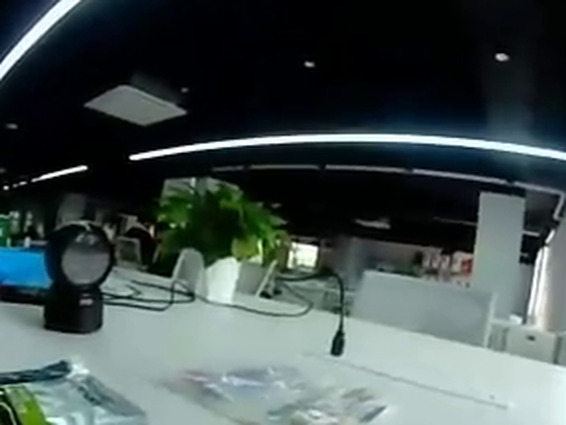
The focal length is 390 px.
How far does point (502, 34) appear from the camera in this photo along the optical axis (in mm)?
2271

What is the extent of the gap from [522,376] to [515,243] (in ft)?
16.564

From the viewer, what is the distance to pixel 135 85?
11.993ft

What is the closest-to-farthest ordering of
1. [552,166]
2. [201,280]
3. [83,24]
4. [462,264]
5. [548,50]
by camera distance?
[201,280], [548,50], [83,24], [552,166], [462,264]

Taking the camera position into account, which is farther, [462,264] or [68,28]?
[462,264]

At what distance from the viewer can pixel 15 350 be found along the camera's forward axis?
0.966 ft

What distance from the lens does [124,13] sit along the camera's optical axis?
9.061 ft

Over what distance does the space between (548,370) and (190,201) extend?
37.02 inches

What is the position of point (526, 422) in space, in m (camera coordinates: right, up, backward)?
(0.264, -0.202, -0.310)

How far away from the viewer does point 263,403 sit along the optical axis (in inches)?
11.02

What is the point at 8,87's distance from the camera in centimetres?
377.7

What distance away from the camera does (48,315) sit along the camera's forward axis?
15.95 inches

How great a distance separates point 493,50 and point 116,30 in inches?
118.44

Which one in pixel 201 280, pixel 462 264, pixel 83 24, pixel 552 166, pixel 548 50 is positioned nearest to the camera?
pixel 201 280

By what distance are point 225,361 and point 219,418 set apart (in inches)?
6.63

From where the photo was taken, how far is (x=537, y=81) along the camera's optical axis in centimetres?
258.1

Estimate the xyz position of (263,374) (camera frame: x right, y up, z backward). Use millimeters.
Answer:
(-19, -161, -366)

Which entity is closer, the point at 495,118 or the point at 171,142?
the point at 495,118

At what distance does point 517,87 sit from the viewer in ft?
9.039

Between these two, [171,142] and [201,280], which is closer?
[201,280]

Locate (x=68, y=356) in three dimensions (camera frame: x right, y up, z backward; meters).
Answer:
(-0.208, -0.127, -0.316)

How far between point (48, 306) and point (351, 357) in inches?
16.75

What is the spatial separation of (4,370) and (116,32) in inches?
138.74
